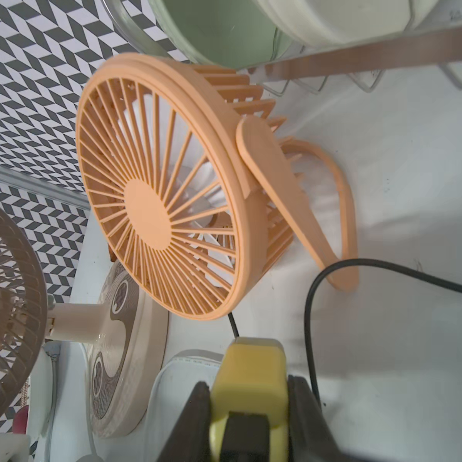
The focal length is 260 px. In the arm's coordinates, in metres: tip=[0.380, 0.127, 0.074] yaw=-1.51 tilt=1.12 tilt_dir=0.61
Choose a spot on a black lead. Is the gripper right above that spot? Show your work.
Black lead: pixel (440, 283)
Going straight down, the gripper lands at: (310, 378)
Gap right in the picture: about 0.060 m
Gap up in the picture: about 0.035 m
Picture right, in the arm's axes = (cos(yaw), sin(yaw)) = (cos(-1.51), sin(-1.51)) = (0.061, -0.998)
Picture up, in the arm's axes = (-sin(yaw), cos(yaw)) = (0.998, 0.061)
Move = gap right * picture right + gap up * picture up = 0.060 * (0.061, -0.998) + 0.035 * (0.998, 0.061) = (0.039, -0.058) m
Target = tip + move = (0.380, 0.127) + (0.039, -0.058) = (0.419, 0.069) m
Length of the move = sqrt(0.039^2 + (-0.058)^2) = 0.070 m
Lined up (within 0.02 m)? 0.070 >= 0.02, so no
